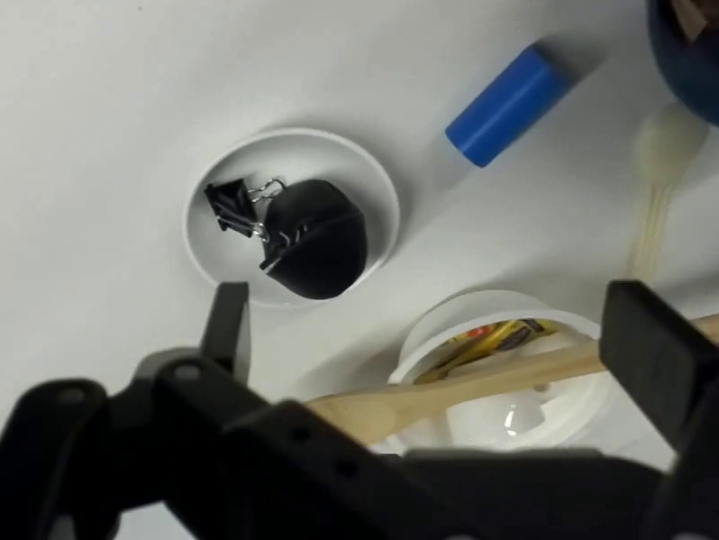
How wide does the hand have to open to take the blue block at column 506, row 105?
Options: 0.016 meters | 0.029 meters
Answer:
0.029 meters
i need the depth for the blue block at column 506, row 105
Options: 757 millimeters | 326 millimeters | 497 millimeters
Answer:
326 millimeters
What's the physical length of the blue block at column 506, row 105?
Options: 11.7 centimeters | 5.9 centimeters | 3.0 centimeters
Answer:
5.9 centimeters
